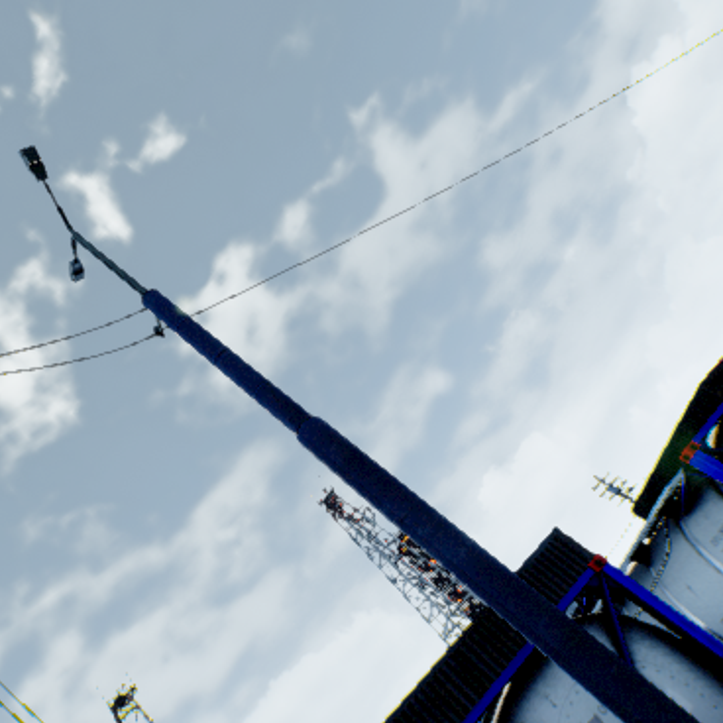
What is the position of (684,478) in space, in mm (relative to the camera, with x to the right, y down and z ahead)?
(4551, 1643, 9675)

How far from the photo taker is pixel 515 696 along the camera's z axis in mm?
7200

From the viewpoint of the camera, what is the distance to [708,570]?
10.3 meters

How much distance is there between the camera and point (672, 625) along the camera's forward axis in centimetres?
763

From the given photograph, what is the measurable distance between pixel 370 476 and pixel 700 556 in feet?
24.3

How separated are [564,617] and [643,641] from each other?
152 inches

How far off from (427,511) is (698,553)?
720 cm

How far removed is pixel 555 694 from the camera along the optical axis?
7131 millimetres

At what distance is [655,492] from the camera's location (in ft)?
132

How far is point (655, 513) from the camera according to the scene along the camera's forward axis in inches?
414

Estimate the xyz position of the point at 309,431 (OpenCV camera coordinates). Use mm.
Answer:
(-490, 596, 5504)

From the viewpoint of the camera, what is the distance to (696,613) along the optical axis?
1092 centimetres

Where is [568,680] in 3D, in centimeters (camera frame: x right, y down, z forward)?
(217, 342, 722)

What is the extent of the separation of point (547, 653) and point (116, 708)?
3041 inches

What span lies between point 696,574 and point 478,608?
6387 cm

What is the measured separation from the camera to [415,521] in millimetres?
4926

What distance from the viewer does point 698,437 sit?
369 inches
